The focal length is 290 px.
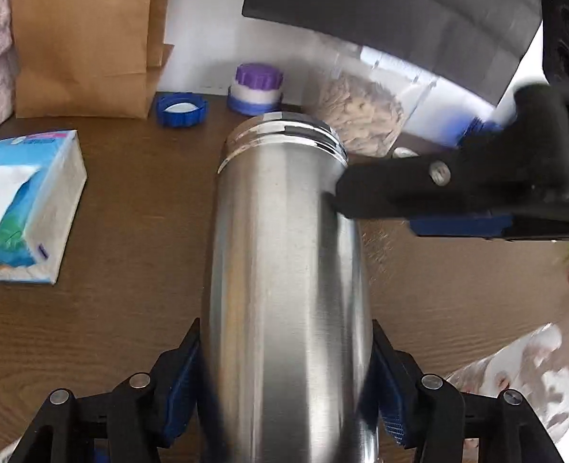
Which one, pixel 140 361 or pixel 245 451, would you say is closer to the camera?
pixel 245 451

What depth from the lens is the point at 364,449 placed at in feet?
0.215

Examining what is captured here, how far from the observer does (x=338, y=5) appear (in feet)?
0.546

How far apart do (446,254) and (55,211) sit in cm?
32.1

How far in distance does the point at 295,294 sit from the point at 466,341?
7.82 inches

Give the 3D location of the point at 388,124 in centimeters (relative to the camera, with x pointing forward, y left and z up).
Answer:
(27.8, -10.7, 11.2)

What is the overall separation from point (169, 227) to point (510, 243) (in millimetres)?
389

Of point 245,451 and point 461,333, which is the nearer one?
point 245,451

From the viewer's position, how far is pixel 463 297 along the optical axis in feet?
0.731

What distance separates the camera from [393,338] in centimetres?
18.3

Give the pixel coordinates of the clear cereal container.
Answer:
[359, 112]

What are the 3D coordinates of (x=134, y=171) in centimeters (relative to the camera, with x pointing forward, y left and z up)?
(22.2, 12.7, 5.2)

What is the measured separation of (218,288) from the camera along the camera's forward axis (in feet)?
0.285

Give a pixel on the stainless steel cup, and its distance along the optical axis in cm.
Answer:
(288, 326), 7.5 cm

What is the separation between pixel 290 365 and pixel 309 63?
0.347m

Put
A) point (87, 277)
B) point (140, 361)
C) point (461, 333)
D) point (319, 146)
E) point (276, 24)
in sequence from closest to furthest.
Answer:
point (319, 146) → point (140, 361) → point (87, 277) → point (461, 333) → point (276, 24)

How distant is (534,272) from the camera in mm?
281

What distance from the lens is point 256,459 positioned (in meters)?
0.059

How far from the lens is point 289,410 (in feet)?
0.213

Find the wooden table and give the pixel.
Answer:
(49, 326)
